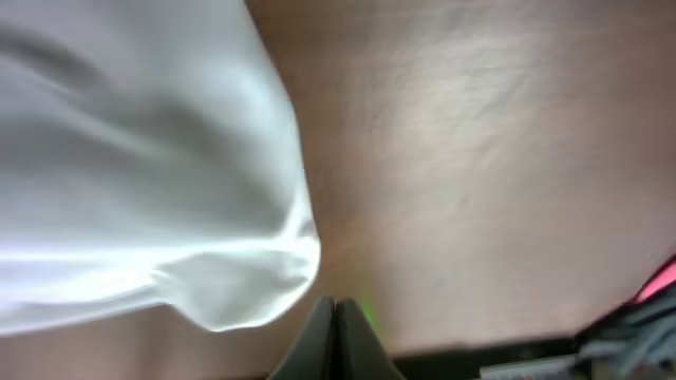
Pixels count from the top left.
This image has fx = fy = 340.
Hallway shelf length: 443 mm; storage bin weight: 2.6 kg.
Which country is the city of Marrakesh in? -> Morocco
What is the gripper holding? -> It doesn't appear to be holding anything.
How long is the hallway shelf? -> The hallway shelf is 443 mm long.
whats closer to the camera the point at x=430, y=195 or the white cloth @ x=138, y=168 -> white cloth @ x=138, y=168
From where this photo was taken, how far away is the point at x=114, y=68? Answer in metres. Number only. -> 0.082
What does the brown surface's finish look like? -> It looks slightly glossy, with soft, blurry patches of reflected light.
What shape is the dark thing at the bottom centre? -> Tapered, narrowing towards the top
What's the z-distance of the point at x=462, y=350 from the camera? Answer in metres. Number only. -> 0.321
